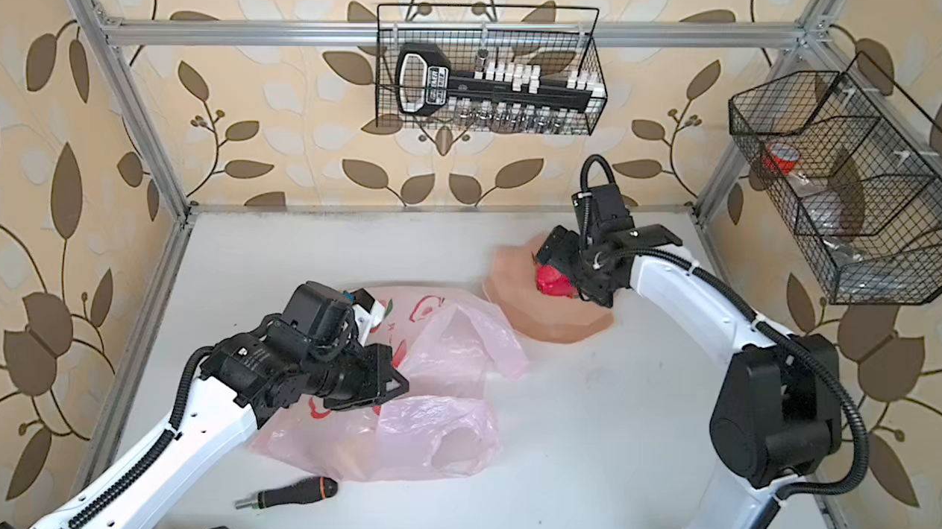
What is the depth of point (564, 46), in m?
0.93
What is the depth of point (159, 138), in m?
1.12
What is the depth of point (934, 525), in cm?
71.9
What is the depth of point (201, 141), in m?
1.13
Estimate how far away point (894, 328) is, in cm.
78.2
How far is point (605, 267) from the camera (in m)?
0.68
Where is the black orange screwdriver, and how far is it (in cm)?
(307, 490), 82.0 cm
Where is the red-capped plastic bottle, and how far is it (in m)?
(843, 239), 0.869 m
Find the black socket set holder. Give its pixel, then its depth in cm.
(426, 83), 85.5 cm
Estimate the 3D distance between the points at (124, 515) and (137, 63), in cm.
85.0
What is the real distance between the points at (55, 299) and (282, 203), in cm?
51.8
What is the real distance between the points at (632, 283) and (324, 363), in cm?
37.5
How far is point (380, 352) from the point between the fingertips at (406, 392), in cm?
11.0
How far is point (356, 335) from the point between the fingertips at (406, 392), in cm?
13.7
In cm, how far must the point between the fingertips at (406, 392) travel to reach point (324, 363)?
16.2
